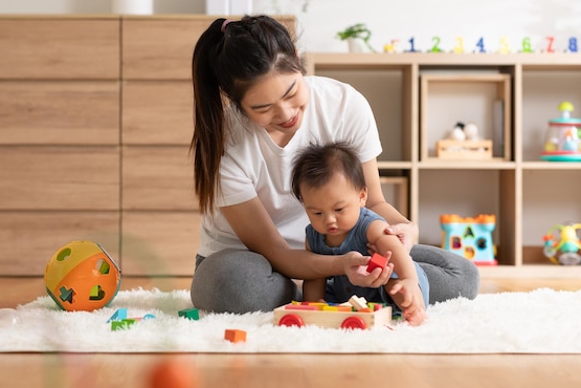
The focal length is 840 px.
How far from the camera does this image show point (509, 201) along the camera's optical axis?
355 centimetres

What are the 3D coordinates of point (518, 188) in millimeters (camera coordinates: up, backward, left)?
(24, -3421, -937)

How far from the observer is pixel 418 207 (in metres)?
3.76

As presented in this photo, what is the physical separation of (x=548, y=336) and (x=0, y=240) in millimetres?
2417

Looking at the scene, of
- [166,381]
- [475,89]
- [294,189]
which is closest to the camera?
[166,381]

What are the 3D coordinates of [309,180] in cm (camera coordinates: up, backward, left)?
(3, -172, -4)

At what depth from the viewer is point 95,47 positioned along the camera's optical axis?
3318 millimetres

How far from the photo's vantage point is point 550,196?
3753 mm

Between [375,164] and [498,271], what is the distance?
155cm

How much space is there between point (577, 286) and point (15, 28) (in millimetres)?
2349

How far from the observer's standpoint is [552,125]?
358 centimetres

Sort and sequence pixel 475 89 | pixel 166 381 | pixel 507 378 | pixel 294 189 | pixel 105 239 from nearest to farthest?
pixel 166 381 < pixel 507 378 < pixel 294 189 < pixel 105 239 < pixel 475 89

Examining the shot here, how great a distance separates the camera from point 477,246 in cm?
345

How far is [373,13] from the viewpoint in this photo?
367cm

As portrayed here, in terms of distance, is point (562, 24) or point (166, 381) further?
point (562, 24)

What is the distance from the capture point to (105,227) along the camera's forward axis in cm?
325

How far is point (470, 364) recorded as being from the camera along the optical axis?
1.36 metres

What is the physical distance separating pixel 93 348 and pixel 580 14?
9.66ft

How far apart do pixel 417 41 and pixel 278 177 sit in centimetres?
189

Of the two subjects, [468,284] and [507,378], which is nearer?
[507,378]

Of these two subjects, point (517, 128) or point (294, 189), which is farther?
point (517, 128)

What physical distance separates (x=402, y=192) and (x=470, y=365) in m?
2.16

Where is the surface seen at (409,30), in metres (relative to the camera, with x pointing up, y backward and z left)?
(0.72, -3.68, -0.53)
